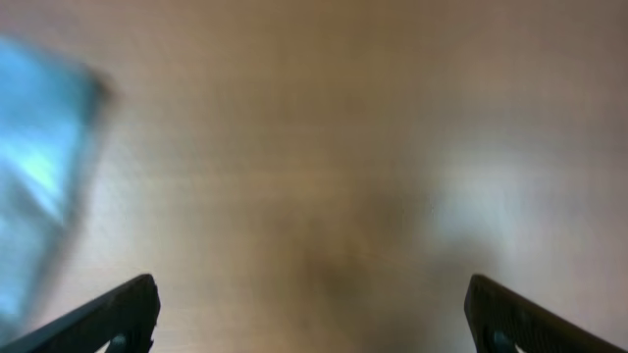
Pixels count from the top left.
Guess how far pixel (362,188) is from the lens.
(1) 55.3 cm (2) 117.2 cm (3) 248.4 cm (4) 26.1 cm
4
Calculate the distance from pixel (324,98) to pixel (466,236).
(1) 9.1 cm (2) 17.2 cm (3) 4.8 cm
2
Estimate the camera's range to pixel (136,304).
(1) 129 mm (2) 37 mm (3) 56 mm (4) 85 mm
4
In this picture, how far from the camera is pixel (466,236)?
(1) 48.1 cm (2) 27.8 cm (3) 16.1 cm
2
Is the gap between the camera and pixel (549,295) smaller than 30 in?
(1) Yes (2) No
1
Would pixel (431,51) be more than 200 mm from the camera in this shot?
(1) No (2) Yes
2
